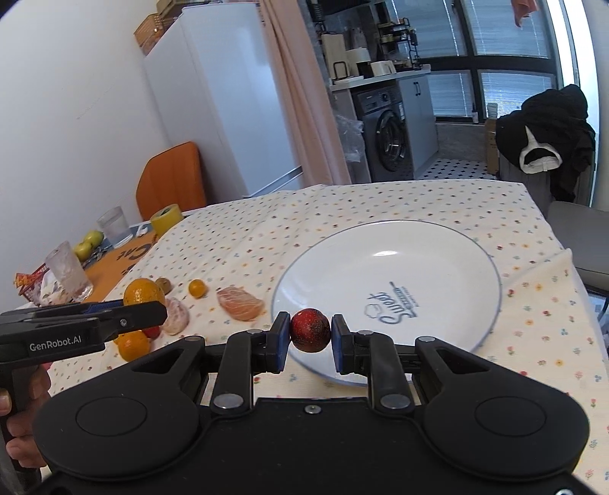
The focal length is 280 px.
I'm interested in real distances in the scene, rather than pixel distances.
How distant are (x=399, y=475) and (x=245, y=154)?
113.5cm

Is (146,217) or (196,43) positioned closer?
(196,43)

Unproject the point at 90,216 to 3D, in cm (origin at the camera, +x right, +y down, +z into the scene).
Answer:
(-106.2, -16.8, 103.9)

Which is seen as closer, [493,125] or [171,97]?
[171,97]

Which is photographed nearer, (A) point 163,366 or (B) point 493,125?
(A) point 163,366

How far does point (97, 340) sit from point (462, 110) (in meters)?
2.88

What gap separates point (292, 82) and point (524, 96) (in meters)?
2.10

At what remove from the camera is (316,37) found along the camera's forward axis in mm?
1255

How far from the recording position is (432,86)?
7.205ft

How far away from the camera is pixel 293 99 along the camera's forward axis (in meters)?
1.12

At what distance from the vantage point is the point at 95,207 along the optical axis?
41.60 inches

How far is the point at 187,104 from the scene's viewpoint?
0.99 metres

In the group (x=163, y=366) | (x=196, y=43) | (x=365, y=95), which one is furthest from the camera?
(x=365, y=95)

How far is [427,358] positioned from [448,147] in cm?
281.2

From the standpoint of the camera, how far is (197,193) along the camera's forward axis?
3.551 ft

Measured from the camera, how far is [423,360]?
0.08m

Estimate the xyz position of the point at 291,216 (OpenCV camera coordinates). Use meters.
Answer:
(-0.038, -0.062, 0.493)

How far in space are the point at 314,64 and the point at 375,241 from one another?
1.16 meters

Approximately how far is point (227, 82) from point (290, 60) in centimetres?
32.3

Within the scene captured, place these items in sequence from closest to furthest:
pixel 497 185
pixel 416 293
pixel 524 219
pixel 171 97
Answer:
pixel 416 293
pixel 524 219
pixel 497 185
pixel 171 97

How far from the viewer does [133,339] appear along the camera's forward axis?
27.4cm

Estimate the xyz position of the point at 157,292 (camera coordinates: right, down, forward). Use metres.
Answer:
(-0.121, 0.031, 0.196)

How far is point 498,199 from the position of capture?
36.3 centimetres
